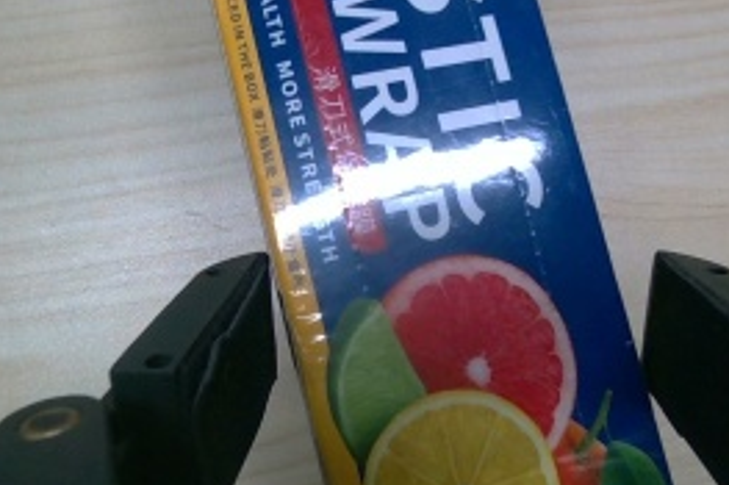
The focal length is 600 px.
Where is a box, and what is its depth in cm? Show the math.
Position in the image: (497, 480)
Endpoints: (284, 296), (596, 214)
Apparent size = sqrt((596 - 284)^2 + (296 - 214)^2) = 323 px
Actual size: about 5.0 cm
Depth = focal length * actual size / apparent size = 600 * 5.0 / 323 = 9.3 cm
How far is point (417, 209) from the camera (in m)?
0.09
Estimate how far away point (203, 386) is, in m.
0.07
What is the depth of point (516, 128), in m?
0.09
